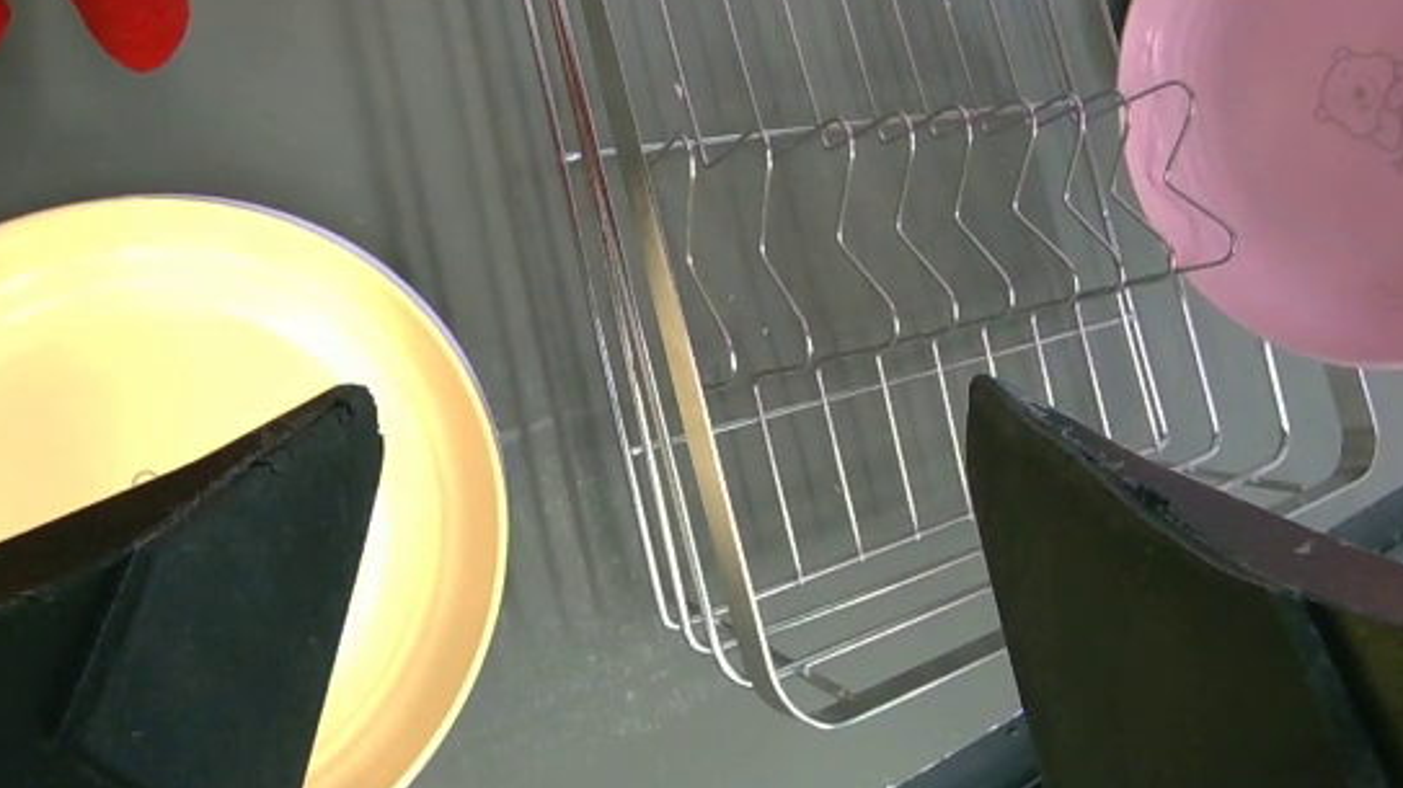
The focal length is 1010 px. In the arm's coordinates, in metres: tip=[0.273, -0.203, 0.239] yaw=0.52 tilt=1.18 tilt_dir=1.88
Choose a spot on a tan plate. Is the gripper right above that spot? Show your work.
Tan plate: pixel (71, 352)
Where the gripper would land: (380, 484)
Error right in the image ≈ -0.097 m
Error up in the image ≈ 0.035 m
Image right, in the arm's axes = (cos(yaw), sin(yaw)) = (cos(0.52), sin(0.52)) = (0.868, 0.497)
Image up, in the arm's axes = (-sin(yaw), cos(yaw)) = (-0.497, 0.868)
Move = error right × image right + error up × image up = -0.097 × (0.868, 0.497) + 0.035 × (-0.497, 0.868) = (-0.102, -0.018) m
New position = tip + move = (0.273, -0.203) + (-0.102, -0.018) = (0.171, -0.221) m
Distance to move = √((-0.102)² + (-0.018)²) = 0.104 m
Lined up (within 0.02 m)? 0.104 ≥ 0.02, so no
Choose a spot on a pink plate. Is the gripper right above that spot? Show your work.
Pink plate: pixel (1306, 1)
Where the gripper would land: (380, 484)
Error right in the image ≈ 0.316 m
Error up in the image ≈ 0.188 m
Image right, in the arm's axes = (cos(yaw), sin(yaw)) = (cos(0.52), sin(0.52)) = (0.868, 0.497)
Image up, in the arm's axes = (-sin(yaw), cos(yaw)) = (-0.497, 0.868)
Move = error right × image right + error up × image up = 0.316 × (0.868, 0.497) + 0.188 × (-0.497, 0.868) = (0.181, 0.320) m
New position = tip + move = (0.273, -0.203) + (0.181, 0.320) = (0.454, 0.117) m
Distance to move = √(0.181² + 0.320²) = 0.368 m
Lined up (within 0.02 m)? 0.368 ≥ 0.02, so no
